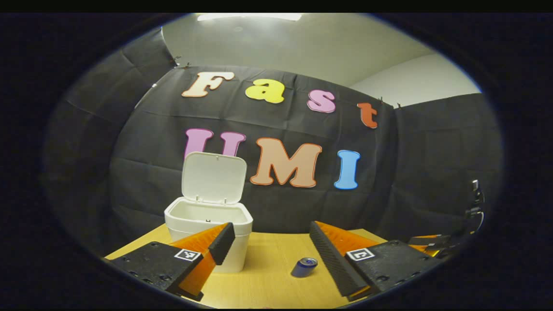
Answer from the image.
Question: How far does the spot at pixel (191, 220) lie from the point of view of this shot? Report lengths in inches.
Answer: 10.5 inches

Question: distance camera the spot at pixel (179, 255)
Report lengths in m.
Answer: 0.057 metres

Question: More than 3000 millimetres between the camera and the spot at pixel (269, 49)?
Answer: no

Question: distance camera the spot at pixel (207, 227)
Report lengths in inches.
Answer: 10.8 inches

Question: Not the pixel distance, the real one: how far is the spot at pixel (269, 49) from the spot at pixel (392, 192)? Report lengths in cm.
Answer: 202.7 centimetres

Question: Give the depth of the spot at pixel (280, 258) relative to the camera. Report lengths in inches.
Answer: 19.0 inches

